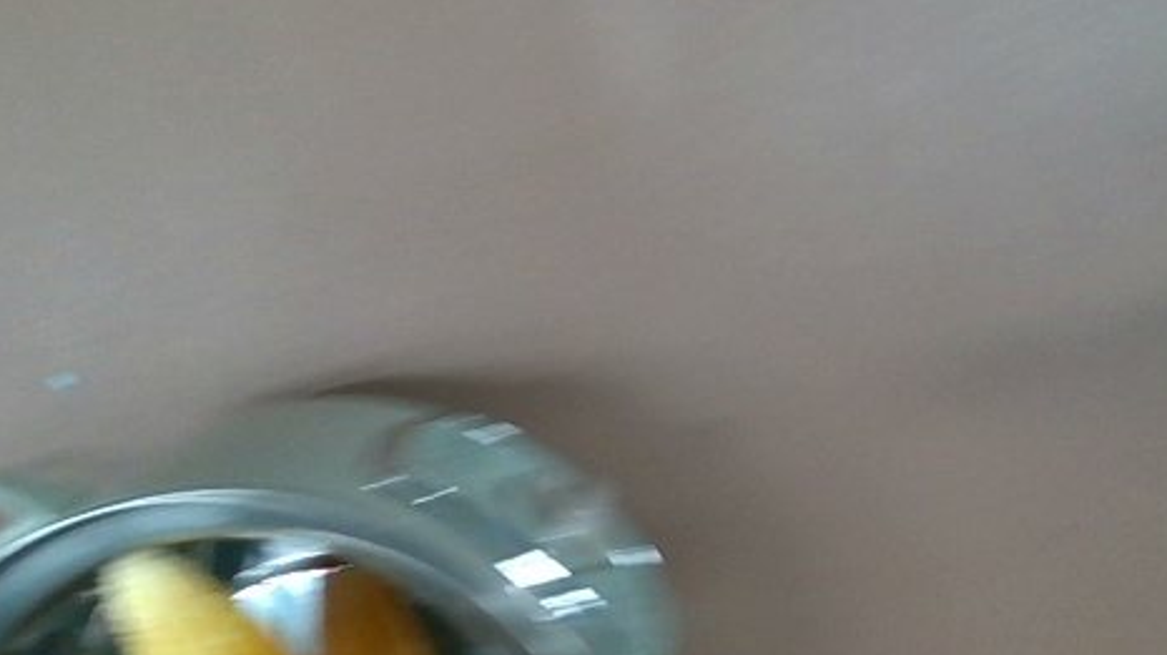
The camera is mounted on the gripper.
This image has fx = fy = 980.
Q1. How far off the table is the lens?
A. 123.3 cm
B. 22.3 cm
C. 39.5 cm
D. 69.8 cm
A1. C

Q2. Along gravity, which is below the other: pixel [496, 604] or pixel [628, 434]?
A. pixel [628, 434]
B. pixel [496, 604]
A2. A

